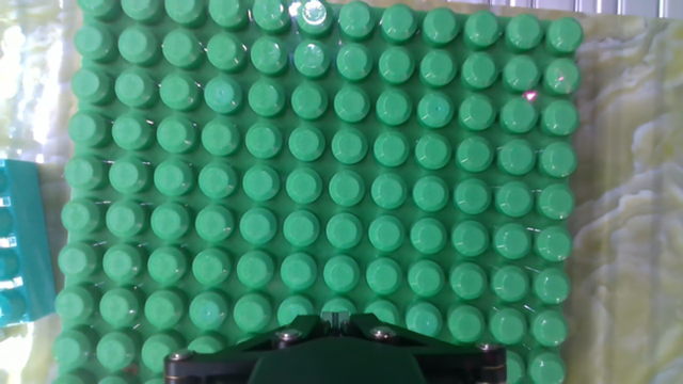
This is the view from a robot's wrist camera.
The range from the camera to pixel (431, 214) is 36.5 centimetres.
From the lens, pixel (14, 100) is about 40.8 centimetres away.
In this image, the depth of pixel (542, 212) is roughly 36.6 centimetres.
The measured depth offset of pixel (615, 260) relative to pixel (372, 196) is 7.1 centimetres.
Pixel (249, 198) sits 36.1 centimetres from the camera.
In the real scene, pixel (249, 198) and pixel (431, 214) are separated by 13.8 centimetres, point to point.
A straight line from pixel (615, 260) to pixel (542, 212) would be 11.9 centimetres long.
